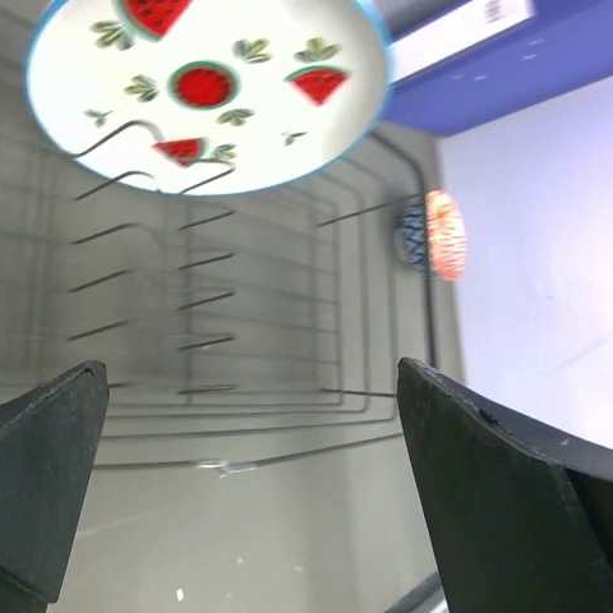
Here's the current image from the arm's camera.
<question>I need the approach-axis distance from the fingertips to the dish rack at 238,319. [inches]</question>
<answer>Around 7.6 inches to go.</answer>
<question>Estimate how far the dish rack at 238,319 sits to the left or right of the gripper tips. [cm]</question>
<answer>For the dish rack at 238,319: 1.0 centimeters left.</answer>
